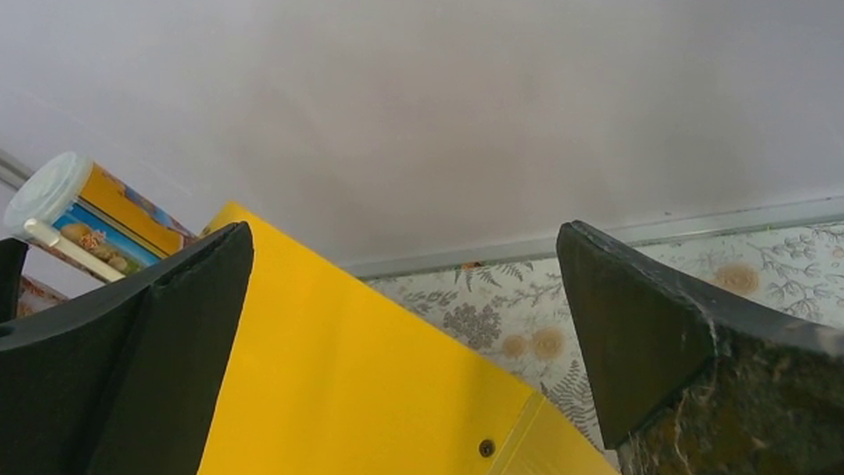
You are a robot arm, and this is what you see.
Operator: What lateral offset separates the small white lid from the gripper's fingertips? In m, please.
Robot: left by 0.227 m
Operator: Distance the end effector must still advance to come level with the small white lid? In m, please.
Robot: about 0.123 m
